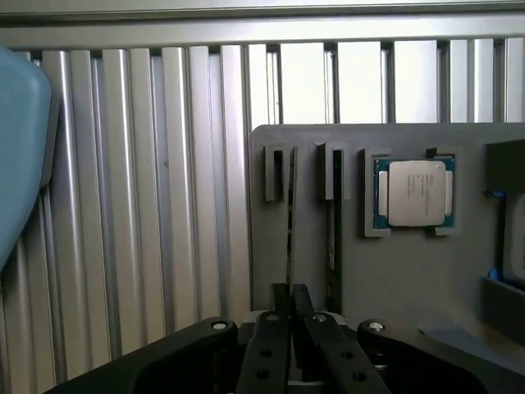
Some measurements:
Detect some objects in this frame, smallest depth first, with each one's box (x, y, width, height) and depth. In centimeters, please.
blue plastic object: [0, 48, 51, 222], 18.1 cm
black plastic bracket: [317, 143, 33, 57], 19.8 cm
silver CPU processor: [378, 160, 74, 67], 20.2 cm
black plastic bracket: [361, 149, 30, 88], 20.4 cm
black plastic bracket: [427, 147, 37, 89], 20.5 cm
black plastic bracket: [264, 144, 25, 58], 21.0 cm
blue plastic object: [487, 268, 16, 13], 22.0 cm

